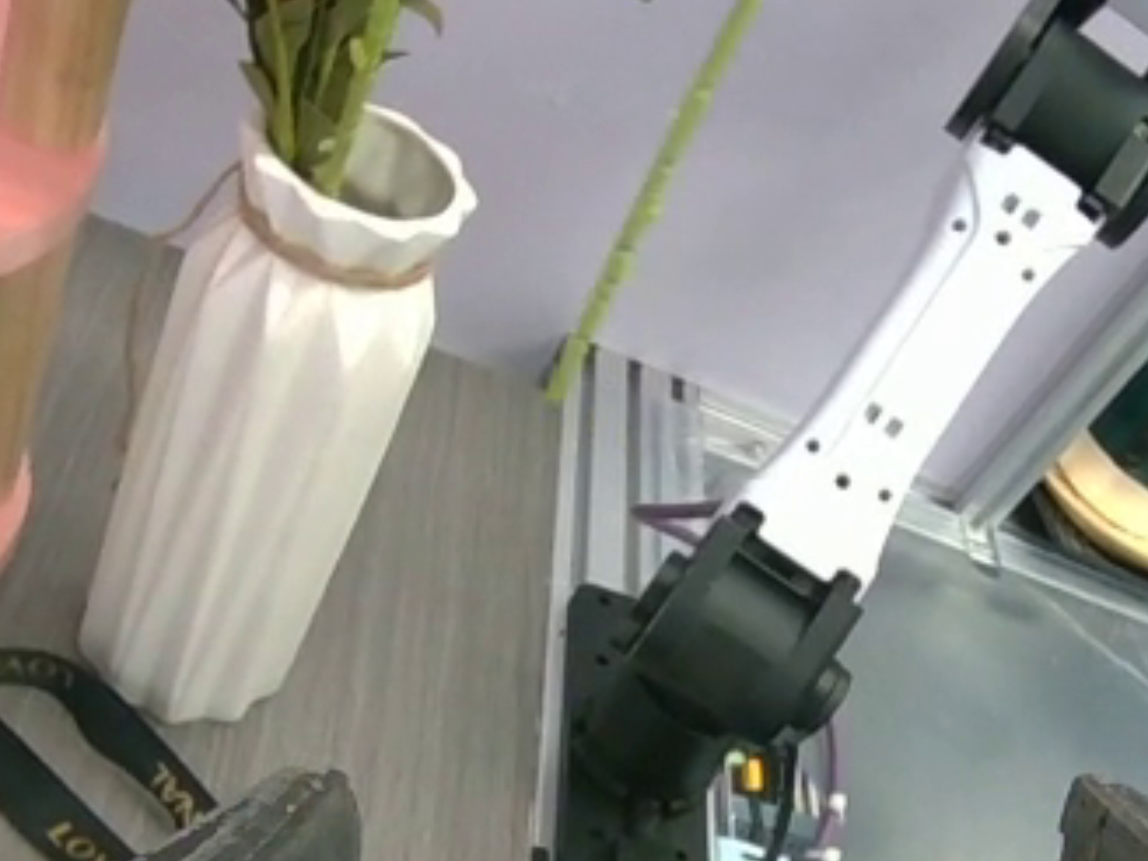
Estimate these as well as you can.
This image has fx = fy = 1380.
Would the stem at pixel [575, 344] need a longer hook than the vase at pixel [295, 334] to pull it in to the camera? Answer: yes
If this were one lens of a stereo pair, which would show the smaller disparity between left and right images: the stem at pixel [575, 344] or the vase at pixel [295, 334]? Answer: the stem
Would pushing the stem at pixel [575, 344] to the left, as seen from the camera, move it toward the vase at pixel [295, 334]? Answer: yes
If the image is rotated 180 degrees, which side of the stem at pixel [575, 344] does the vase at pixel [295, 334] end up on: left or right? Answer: right
